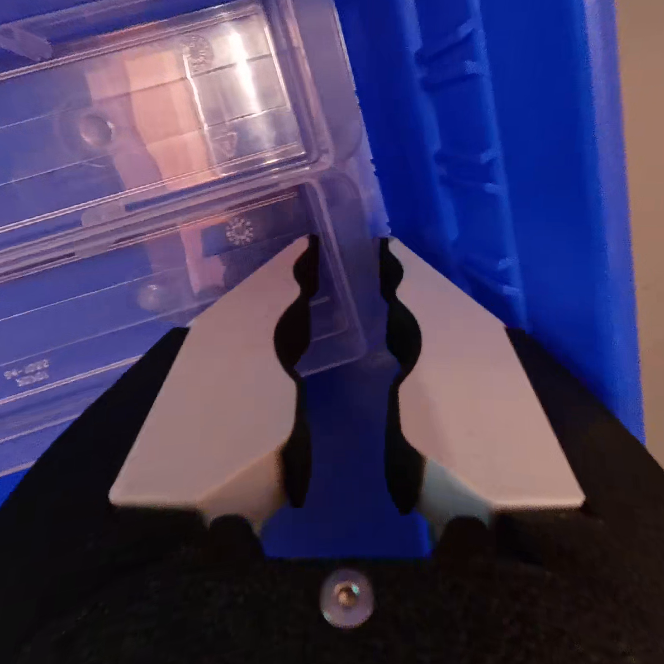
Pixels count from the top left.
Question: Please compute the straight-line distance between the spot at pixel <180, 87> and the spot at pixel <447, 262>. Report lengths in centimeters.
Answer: Roughly 10.0 centimeters.

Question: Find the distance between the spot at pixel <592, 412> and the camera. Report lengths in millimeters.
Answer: Roughly 77 millimeters.

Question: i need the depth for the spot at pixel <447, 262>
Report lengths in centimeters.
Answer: Roughly 12.5 centimeters.

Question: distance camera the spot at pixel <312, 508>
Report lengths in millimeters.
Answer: Roughly 204 millimeters.

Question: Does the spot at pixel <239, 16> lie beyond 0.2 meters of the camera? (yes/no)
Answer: No.

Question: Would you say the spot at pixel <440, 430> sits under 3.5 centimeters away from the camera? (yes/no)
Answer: No.

